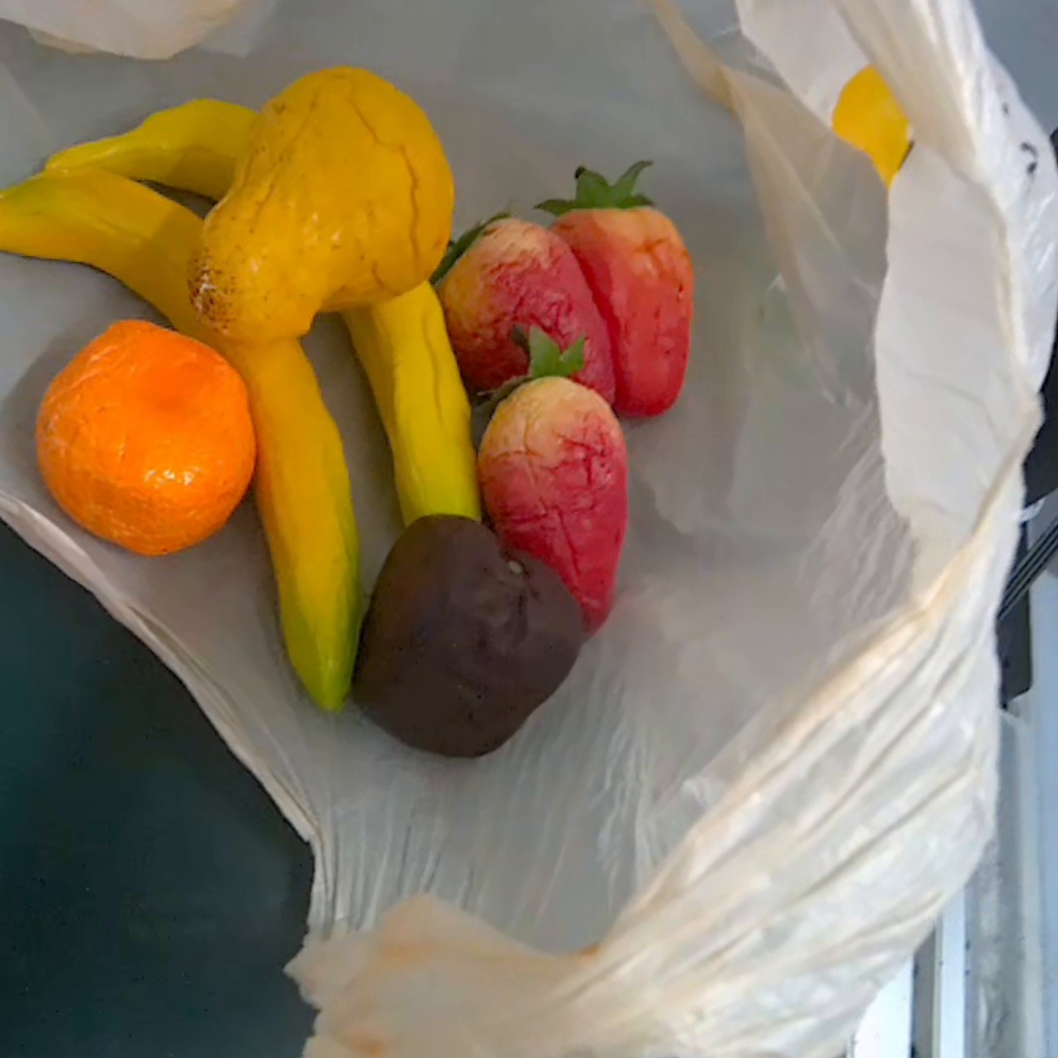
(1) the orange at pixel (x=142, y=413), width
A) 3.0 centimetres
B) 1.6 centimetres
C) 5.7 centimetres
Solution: C
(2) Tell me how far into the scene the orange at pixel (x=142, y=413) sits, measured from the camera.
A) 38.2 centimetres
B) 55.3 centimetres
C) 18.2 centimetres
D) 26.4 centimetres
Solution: D
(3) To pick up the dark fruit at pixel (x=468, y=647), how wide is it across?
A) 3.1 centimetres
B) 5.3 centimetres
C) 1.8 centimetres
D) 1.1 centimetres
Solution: B
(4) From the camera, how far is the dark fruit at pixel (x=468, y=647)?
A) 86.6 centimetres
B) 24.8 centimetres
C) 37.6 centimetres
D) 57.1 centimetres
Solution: B
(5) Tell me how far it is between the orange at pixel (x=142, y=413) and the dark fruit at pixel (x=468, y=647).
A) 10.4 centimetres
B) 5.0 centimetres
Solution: A
